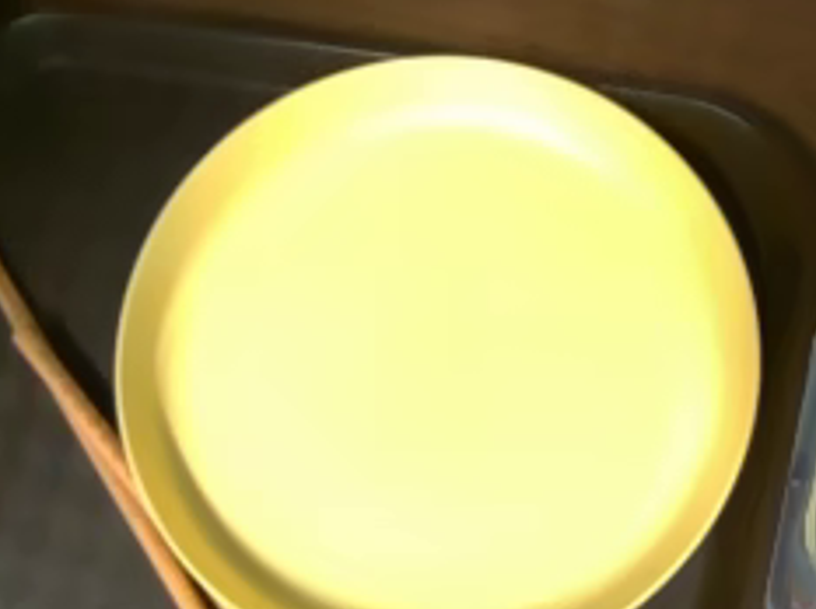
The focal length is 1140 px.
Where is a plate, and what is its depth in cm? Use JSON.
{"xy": [439, 348], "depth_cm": 34.8}
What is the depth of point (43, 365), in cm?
37.5
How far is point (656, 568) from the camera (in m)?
0.31
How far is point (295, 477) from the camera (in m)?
0.35
